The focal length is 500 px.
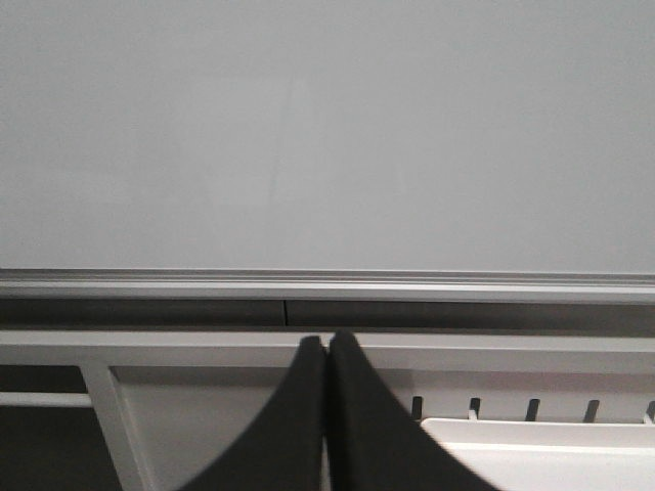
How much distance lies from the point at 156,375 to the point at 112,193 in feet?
0.457

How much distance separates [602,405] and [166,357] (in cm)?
30.3

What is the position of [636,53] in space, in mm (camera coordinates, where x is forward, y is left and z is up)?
(240, -144, 86)

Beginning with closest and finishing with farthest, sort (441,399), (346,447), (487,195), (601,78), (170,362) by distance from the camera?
(346,447) → (601,78) → (487,195) → (170,362) → (441,399)

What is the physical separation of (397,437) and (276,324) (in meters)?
0.272

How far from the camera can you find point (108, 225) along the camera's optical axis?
0.971ft

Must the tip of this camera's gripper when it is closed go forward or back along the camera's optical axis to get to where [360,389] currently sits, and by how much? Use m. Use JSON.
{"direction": "back", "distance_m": 0.031}

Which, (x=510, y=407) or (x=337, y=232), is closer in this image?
(x=337, y=232)

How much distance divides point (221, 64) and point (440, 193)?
0.439 feet

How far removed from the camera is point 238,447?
71 millimetres

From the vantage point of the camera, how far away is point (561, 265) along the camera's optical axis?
0.296 m

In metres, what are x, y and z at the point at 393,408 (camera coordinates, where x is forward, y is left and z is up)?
(0.081, -0.010, -0.028)

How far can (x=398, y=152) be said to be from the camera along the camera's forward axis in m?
0.269

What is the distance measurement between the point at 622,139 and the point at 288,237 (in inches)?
7.32

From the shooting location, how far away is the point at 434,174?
0.273 metres

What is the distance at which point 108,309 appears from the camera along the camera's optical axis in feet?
1.084

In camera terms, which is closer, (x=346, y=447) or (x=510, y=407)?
(x=346, y=447)

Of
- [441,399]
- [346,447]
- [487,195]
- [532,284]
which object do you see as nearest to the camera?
[346,447]

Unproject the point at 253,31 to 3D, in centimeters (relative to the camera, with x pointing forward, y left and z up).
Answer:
(24.4, 3.8, 9.8)

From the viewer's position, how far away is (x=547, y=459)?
35.0 centimetres

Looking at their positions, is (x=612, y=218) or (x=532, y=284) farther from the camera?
(x=532, y=284)

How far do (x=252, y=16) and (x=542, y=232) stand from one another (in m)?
0.194

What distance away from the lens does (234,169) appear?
277 mm

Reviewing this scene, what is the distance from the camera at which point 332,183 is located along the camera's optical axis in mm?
278

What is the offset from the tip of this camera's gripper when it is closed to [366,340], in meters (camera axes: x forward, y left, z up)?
(0.211, -0.022, -0.037)

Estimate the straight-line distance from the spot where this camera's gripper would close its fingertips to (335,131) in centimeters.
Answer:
17.1

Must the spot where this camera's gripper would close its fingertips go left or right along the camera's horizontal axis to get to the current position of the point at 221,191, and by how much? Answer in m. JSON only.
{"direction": "left", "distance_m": 0.063}
